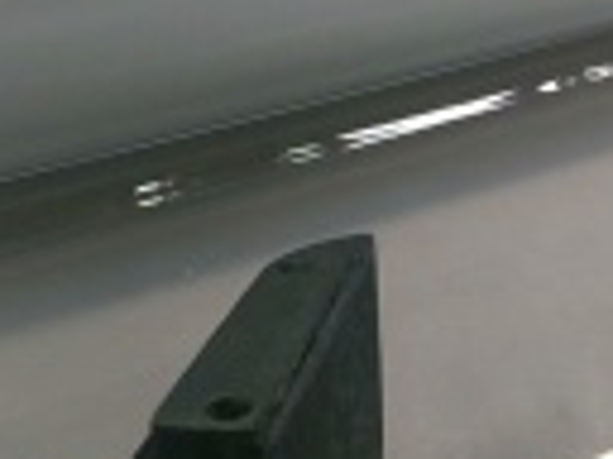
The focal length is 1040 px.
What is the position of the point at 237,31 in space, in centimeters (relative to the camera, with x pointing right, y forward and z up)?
(-0.8, 14.2, 2.6)

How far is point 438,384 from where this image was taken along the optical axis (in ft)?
0.443

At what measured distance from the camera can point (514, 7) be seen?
0.516ft

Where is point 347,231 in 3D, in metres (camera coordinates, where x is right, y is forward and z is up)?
(0.006, 0.150, 0.000)

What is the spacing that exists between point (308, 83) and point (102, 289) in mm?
41

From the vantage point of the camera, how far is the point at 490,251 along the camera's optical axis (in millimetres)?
148

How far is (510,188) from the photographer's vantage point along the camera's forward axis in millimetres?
155

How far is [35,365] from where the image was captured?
0.137 metres

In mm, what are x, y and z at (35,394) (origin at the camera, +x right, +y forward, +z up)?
(-31, 135, -20)

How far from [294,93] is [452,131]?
0.025 m

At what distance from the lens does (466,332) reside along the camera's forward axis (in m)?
0.140

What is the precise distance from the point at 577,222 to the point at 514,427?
0.036m

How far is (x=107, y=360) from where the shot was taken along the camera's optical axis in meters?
0.137

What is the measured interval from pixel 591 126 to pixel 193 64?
0.207 feet

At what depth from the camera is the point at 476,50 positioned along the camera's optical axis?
0.163 m

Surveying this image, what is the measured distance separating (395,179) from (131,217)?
3.7 centimetres

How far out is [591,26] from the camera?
0.168 metres
